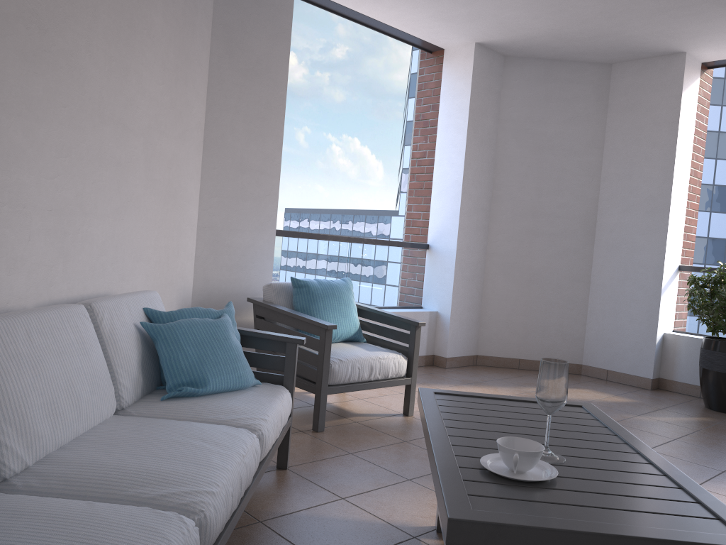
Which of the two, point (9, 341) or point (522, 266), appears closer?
point (9, 341)

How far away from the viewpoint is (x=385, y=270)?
18.1 ft

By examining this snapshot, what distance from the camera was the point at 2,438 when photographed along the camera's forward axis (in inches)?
59.9

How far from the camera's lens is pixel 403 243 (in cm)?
561

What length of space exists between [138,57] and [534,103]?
13.2ft

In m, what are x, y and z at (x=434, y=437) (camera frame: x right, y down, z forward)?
(0.22, 0.50, 1.91)

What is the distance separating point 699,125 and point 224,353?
16.6ft

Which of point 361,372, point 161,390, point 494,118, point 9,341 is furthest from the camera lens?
point 494,118

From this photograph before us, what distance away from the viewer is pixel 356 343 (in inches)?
158

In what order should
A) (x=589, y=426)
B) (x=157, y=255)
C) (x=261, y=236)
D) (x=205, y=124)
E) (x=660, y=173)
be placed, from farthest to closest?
(x=660, y=173) > (x=261, y=236) > (x=205, y=124) > (x=157, y=255) > (x=589, y=426)

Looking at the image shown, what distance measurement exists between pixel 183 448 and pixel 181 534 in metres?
0.47

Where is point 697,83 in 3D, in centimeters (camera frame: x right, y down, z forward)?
(295, -166, 554)

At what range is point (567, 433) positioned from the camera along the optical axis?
2.10m

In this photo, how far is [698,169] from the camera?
18.8ft

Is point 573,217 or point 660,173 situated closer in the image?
point 660,173

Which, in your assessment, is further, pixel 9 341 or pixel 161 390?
pixel 161 390

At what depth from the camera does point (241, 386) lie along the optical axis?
2508 millimetres

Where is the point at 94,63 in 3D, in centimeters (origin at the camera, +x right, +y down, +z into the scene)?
(-103, -80, 241)

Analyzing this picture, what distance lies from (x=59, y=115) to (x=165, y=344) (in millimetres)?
900

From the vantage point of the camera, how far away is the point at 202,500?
1533 millimetres

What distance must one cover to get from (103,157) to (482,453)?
6.11ft

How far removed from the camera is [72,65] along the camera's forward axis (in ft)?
7.39

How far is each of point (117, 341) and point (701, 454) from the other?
3.26 metres
